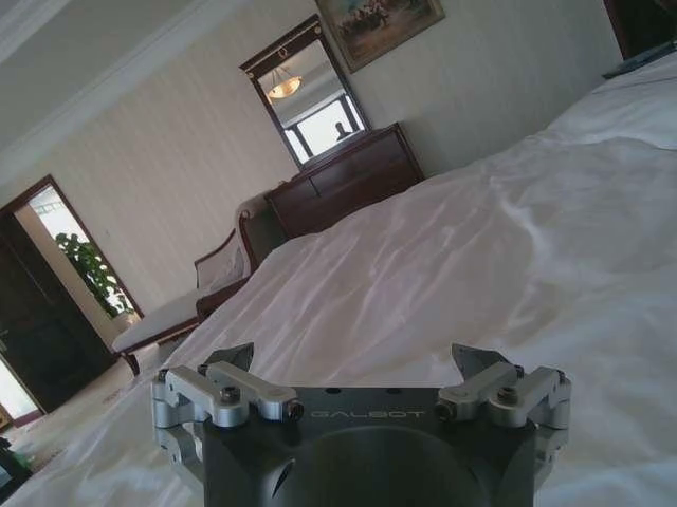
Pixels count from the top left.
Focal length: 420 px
Query: Between the spot at pixel (286, 113) and the spot at pixel (660, 213), how far is it?
1. 3.29 m
2. 2.22 m
3. 4.87 m
Result: 1
Query: Is the spot at pixel (313, 22) farther from the camera than the spot at pixel (90, 283), or is it the other way around?
1. the spot at pixel (313, 22)
2. the spot at pixel (90, 283)
Result: 2
Query: Please identify which of the spot at pixel (284, 175) and the spot at pixel (73, 387) is nearest the camera.
1. the spot at pixel (73, 387)
2. the spot at pixel (284, 175)
Result: 2
Query: Kindly provide the distance between the spot at pixel (313, 22) and the spot at pixel (300, 301).
1. 1.63 m
2. 2.99 m
Result: 2
Query: how far is it the spot at pixel (284, 175) to the spot at pixel (73, 387)
1. 6.15 m
2. 1.61 m
3. 0.83 m
4. 3.15 m
Result: 4
Query: What depth does the camera see the spot at pixel (286, 113) at?
1. 2.20 m
2. 3.44 m
Result: 2
